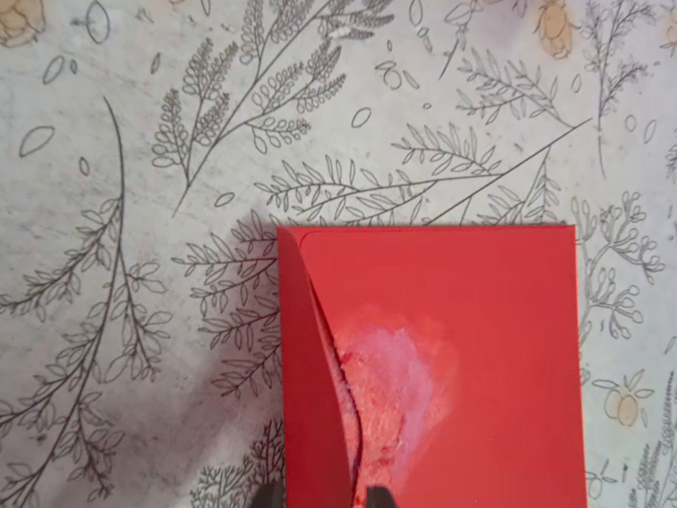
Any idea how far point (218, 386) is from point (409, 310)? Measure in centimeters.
About 5.1 centimeters.
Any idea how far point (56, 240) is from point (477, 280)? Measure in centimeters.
About 10.5 centimeters.
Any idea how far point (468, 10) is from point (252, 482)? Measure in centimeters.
About 14.6 centimeters.
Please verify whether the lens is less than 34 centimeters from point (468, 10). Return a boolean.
True
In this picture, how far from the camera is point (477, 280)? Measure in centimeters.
About 13.7 centimeters.
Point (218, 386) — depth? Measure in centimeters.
About 12.7 centimeters.
